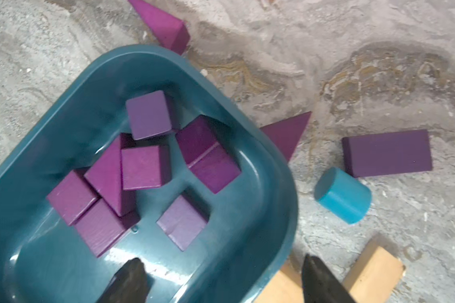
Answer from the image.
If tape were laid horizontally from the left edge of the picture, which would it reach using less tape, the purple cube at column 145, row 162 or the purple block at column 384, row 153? the purple cube
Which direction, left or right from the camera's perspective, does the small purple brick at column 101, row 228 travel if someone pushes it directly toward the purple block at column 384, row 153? right
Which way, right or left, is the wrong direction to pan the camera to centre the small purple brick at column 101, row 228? right
